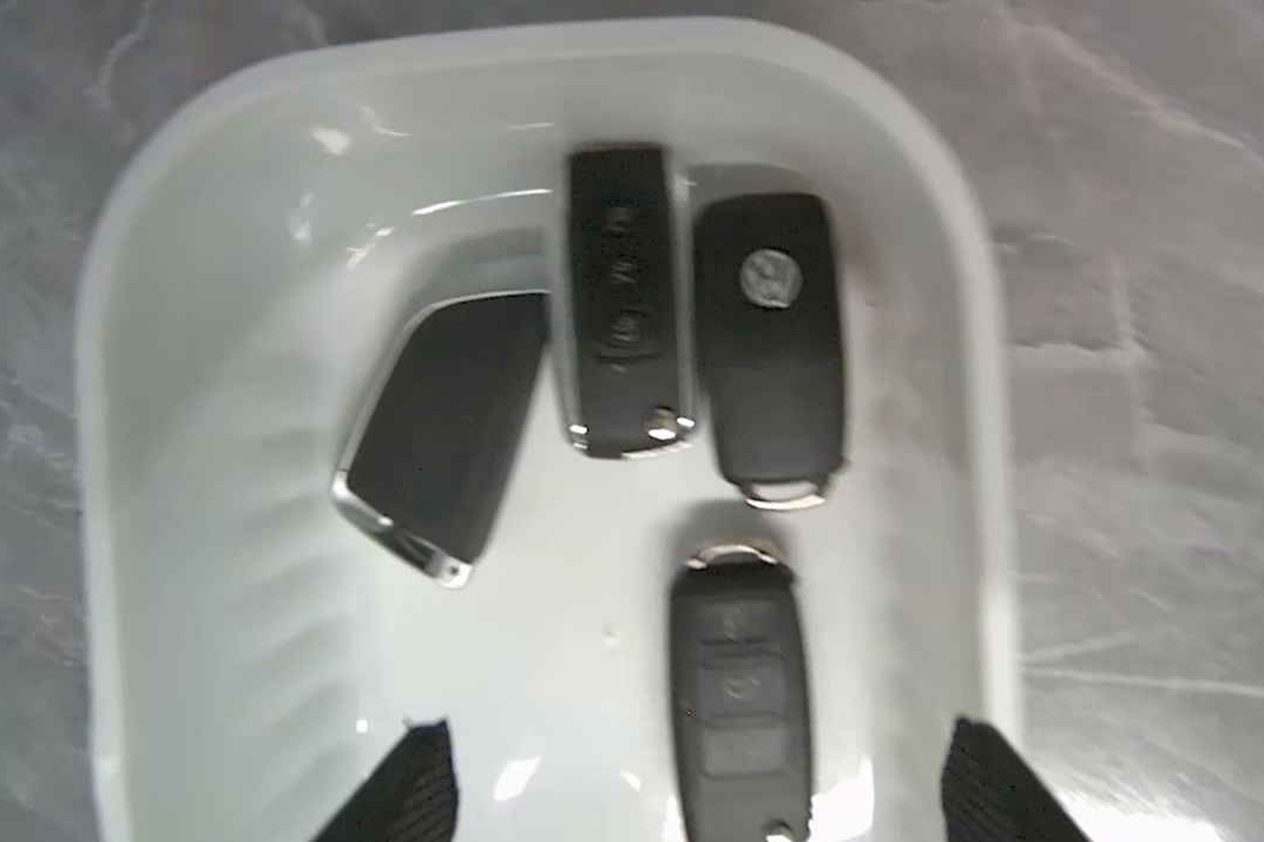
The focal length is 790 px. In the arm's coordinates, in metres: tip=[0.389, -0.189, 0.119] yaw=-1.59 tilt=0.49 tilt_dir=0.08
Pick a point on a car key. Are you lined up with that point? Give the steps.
Car key: pixel (741, 662)
Spot straight below the gripper: (739, 543)
Gap right in the image ≈ 0.000 m
Gap up in the image ≈ -0.024 m
Image right, in the arm's axes = (cos(yaw), sin(yaw)) = (cos(-1.59), sin(-1.59)) = (-0.019, -1.000)
Image up, in the arm's axes = (-sin(yaw), cos(yaw)) = (1.000, -0.019)
Move = gap right × image right + gap up × image up = 0.000 × (-0.019, -1.000) + (-0.024) × (1.000, -0.019) = (-0.024, 0.000) m
New position = tip + move = (0.389, -0.189) + (-0.024, 0.000) = (0.365, -0.189) m
Distance to move = √((-0.024)² + 0.000²) = 0.024 m
Lined up (within 0.02 m)? 0.024 ≥ 0.02, so no
